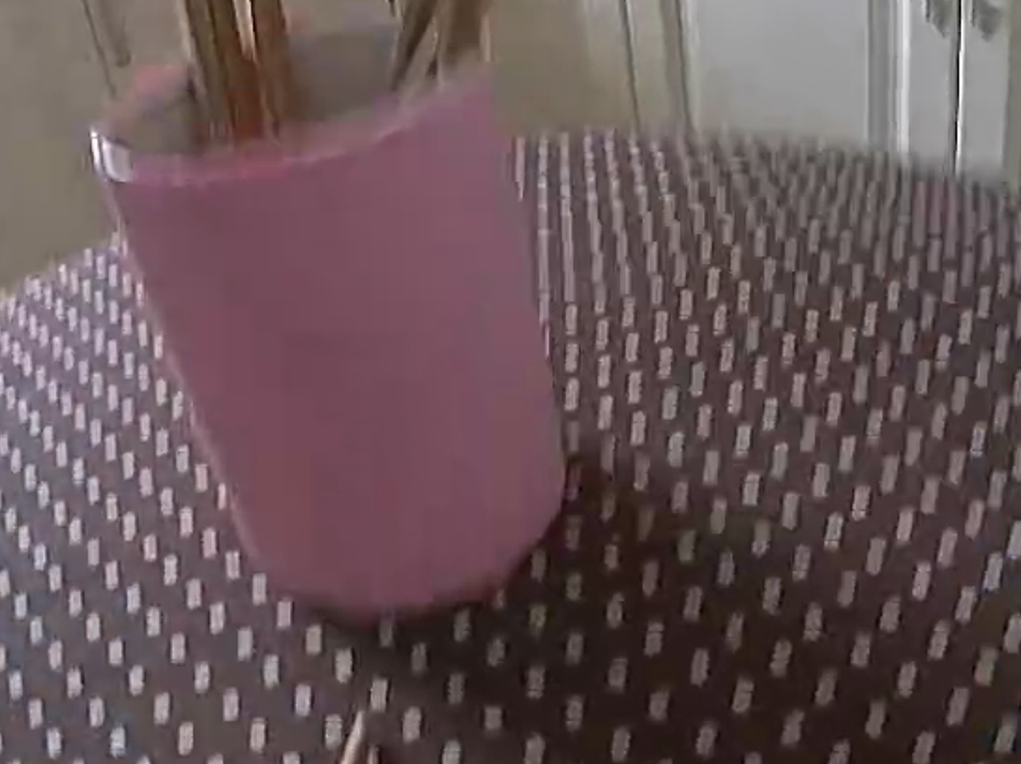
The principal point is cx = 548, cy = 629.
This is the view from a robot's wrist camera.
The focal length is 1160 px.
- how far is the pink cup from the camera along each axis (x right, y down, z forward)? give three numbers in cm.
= (-3.9, -4.5, 19.7)
